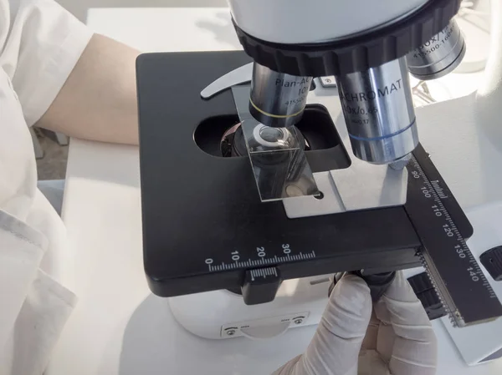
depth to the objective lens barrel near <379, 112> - 28.2 centimeters
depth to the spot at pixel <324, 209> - 32.6 centimeters
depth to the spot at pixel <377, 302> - 34.3 centimeters
